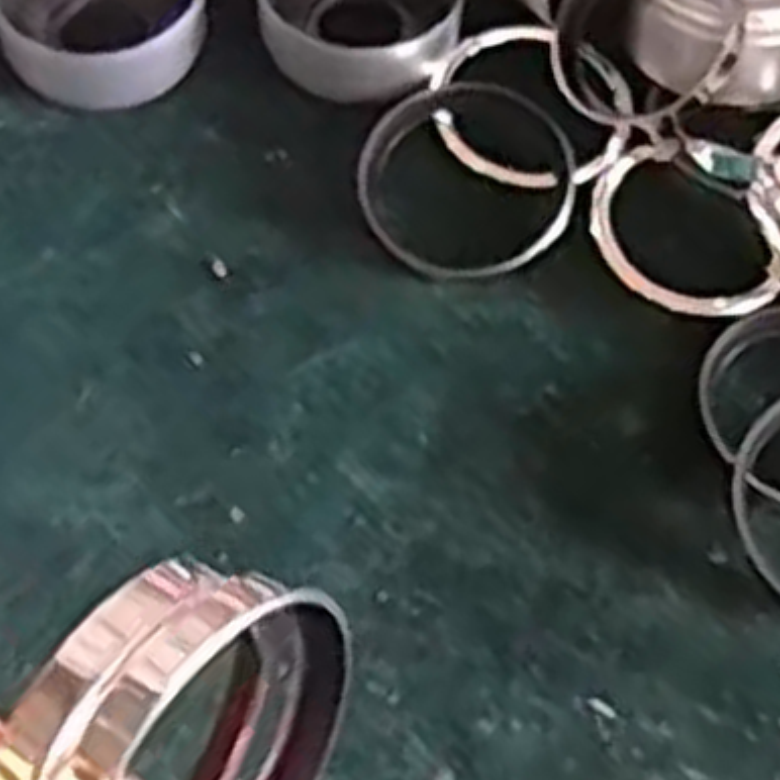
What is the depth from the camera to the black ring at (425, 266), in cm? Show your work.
Opposite edges: (355, 184), (577, 184)
True size across the line of sight ≈ 7.1 cm
Size in pixels = 577 - 355 = 222 px
Focal length ≈ 1530 px
Distance from the camera = focal length × true size / size in pixels = 1530 × 7.1 / 222 = 48.9 cm
